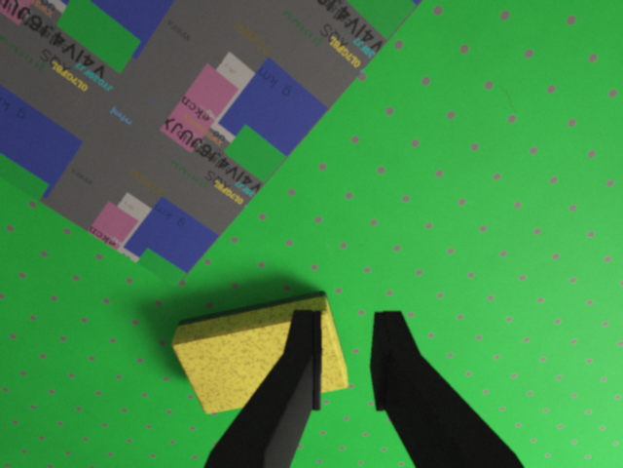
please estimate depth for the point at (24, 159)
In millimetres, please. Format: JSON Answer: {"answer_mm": 261}
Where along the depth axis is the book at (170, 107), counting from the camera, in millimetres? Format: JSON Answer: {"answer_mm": 249}
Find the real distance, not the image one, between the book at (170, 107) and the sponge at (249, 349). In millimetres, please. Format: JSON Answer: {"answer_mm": 166}
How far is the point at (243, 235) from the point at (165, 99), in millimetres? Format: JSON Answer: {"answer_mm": 102}
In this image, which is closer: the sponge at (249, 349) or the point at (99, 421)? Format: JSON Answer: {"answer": "sponge at (249, 349)"}
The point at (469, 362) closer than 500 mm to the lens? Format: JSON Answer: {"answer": true}
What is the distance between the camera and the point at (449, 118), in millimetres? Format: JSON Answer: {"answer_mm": 281}
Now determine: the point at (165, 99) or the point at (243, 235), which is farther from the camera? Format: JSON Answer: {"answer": "point at (243, 235)"}
